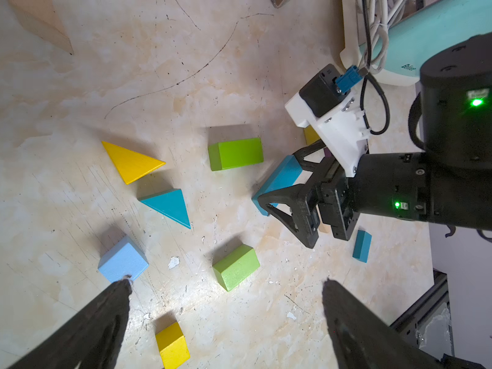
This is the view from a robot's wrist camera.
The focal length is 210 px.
Suppose the planner mirrors the frame horizontally. Which side, right or left, holds the small yellow cube at (171, 341)?
Answer:
right
Reading the image from its top edge downward, does the light-blue block at (122, 262) come after the small yellow cube at (171, 341)?
Answer:
no
Sliding a ruler held flat across the picture from its bottom edge upward, which of the light-blue block at (122, 262) or the small yellow cube at (171, 341) does the ruler reach first?
Answer:
the small yellow cube
From the camera's view, which way should the gripper move to get away from the light-blue block at (122, 262): left or right?
Answer:
right
